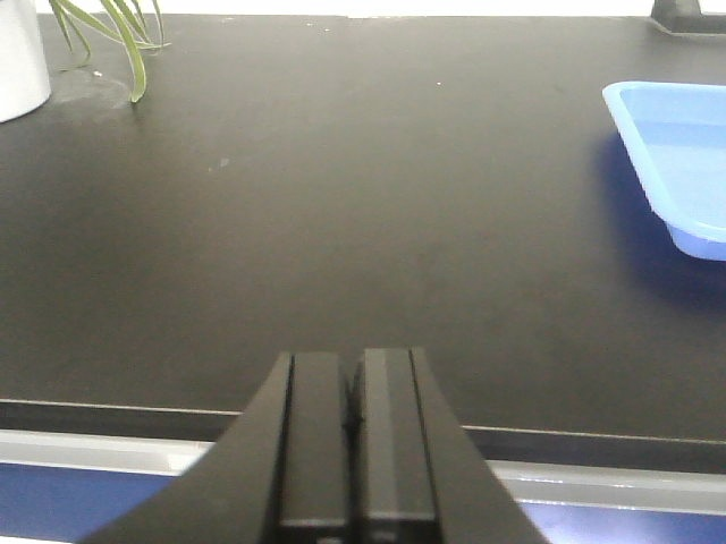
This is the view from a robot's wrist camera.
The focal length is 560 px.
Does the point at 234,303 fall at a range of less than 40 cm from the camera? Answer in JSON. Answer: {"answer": true}
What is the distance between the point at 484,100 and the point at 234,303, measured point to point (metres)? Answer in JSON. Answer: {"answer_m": 0.352}
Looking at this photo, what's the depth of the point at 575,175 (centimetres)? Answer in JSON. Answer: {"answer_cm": 42.6}
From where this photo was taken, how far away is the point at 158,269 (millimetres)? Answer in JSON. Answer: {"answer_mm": 347}
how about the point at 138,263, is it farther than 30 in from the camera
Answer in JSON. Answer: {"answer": false}
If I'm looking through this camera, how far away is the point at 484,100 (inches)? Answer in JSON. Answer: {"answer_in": 21.7}
